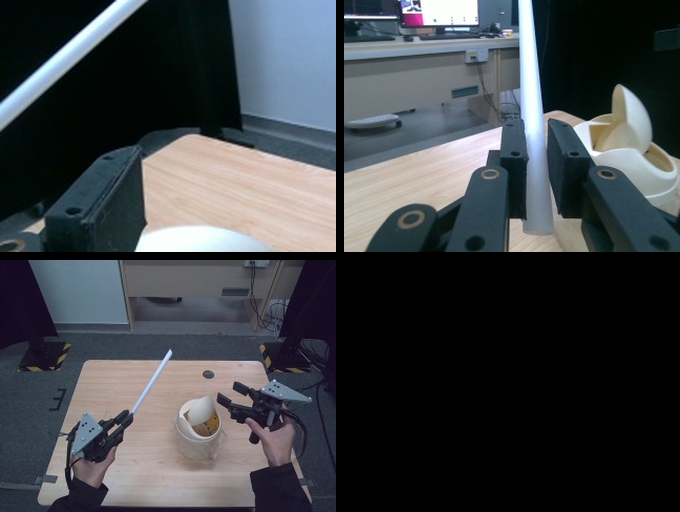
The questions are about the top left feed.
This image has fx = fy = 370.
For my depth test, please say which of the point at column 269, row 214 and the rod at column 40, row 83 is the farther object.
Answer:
The point at column 269, row 214
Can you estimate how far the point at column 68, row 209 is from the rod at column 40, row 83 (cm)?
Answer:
21.1 cm
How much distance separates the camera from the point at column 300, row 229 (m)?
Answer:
0.445 m
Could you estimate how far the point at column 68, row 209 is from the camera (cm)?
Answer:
7.4 cm
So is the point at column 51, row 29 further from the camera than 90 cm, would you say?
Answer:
Yep
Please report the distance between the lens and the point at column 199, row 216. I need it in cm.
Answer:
52.8 cm
